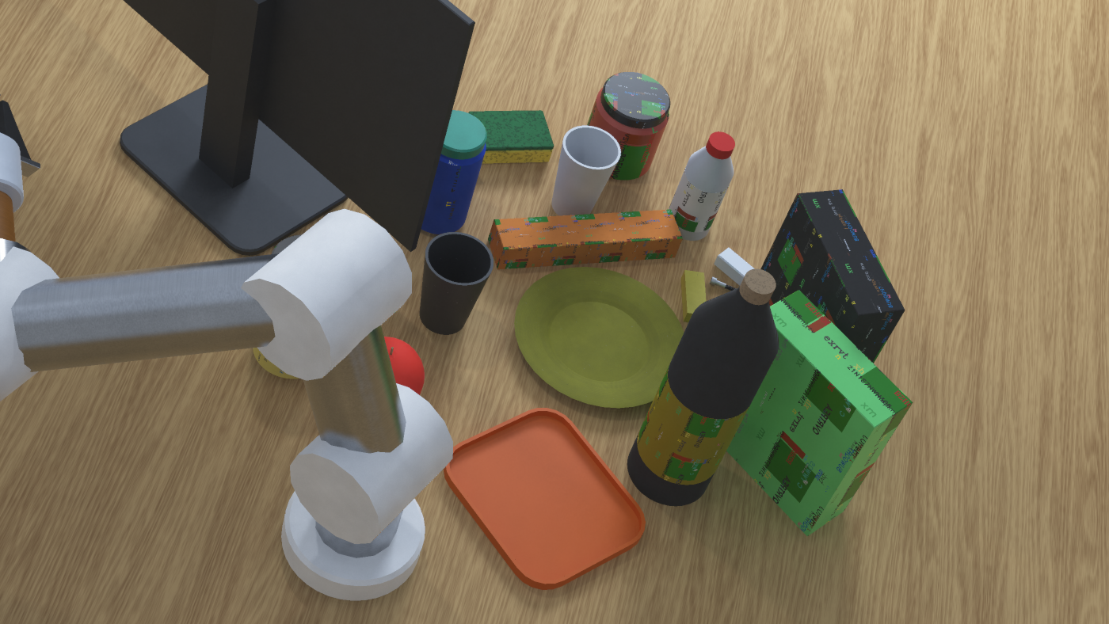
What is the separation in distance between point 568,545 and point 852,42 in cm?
91.8

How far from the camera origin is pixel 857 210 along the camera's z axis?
224.8cm

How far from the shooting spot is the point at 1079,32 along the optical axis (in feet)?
8.44

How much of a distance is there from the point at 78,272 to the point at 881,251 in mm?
925

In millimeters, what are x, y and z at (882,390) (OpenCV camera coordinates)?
(317, 76, 1808)

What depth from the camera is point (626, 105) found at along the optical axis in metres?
2.12

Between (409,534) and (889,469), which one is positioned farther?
(889,469)

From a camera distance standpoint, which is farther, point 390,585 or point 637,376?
point 637,376

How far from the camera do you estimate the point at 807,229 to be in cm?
191.5

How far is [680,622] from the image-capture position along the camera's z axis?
1825 mm

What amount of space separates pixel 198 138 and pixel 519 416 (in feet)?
1.60

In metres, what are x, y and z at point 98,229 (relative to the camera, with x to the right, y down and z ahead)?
(-0.480, -0.087, 1.966)

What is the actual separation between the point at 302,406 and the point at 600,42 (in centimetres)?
69.7

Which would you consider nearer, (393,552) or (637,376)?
(393,552)

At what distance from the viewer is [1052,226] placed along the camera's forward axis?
231.0 cm

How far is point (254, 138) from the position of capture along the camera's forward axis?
6.549 ft

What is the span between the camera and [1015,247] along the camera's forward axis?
89.39 inches
